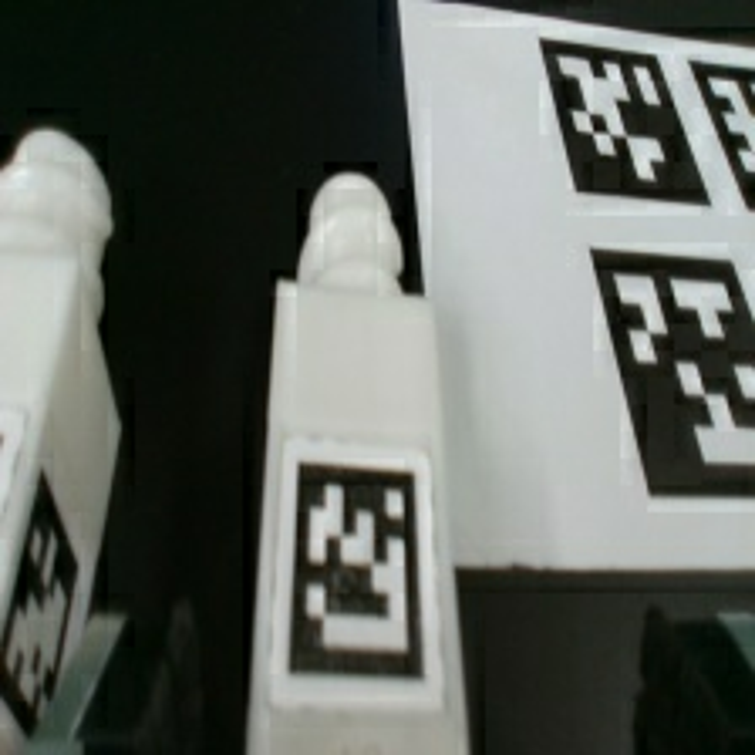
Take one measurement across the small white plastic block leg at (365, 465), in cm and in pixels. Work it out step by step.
Real size ~ 2.9 cm
Edge pixels: (267, 465), (443, 465)
Size in the image = 443 - 267 = 176 px
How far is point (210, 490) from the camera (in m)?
0.118
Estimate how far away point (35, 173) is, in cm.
10.8
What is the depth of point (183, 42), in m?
0.174
